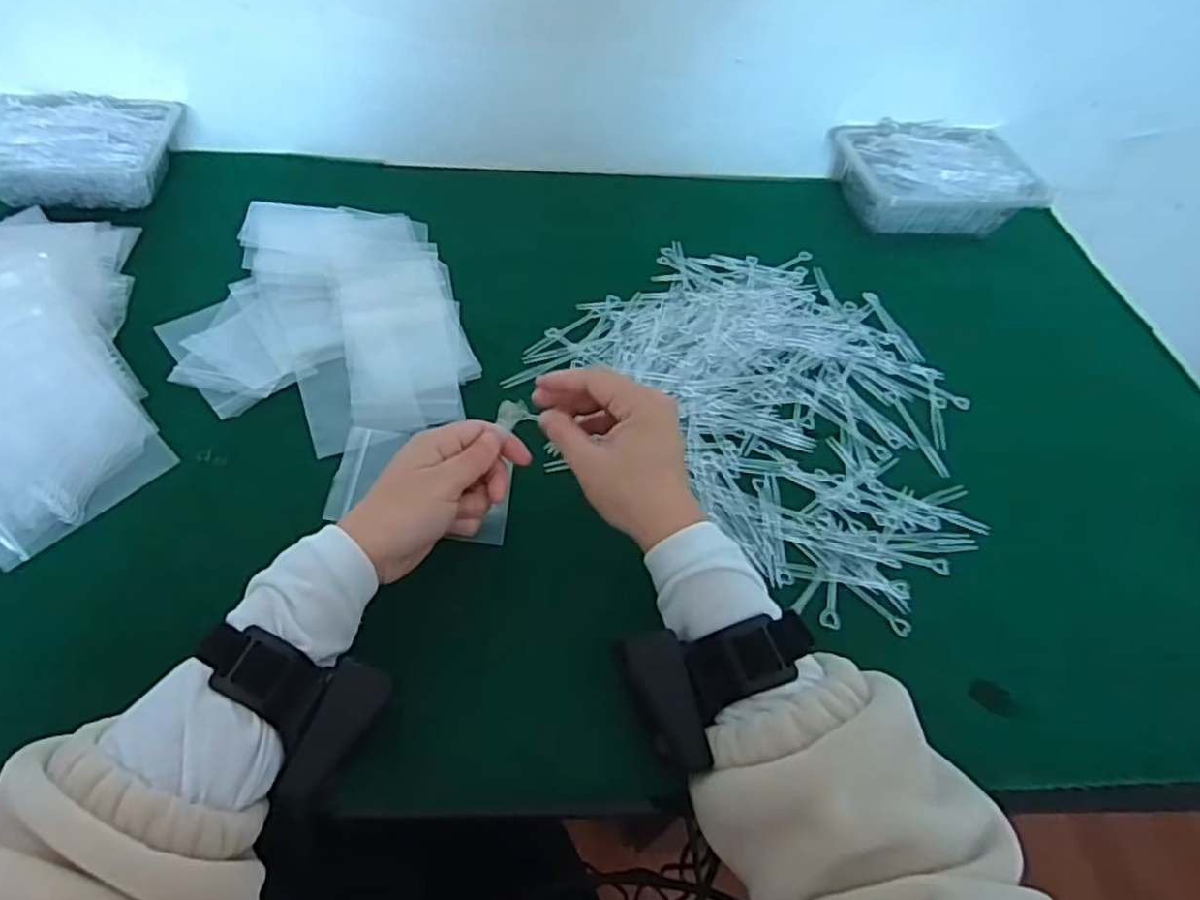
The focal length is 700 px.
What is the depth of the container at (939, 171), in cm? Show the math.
Endpoints: (833, 179), (1041, 179)
True span ~ 20.7 cm
Span in pixels = 1041 - 833 = 208 px
Distance = focal length * true span / span in pixels = 700 * 20.7 / 208 = 69.7 cm
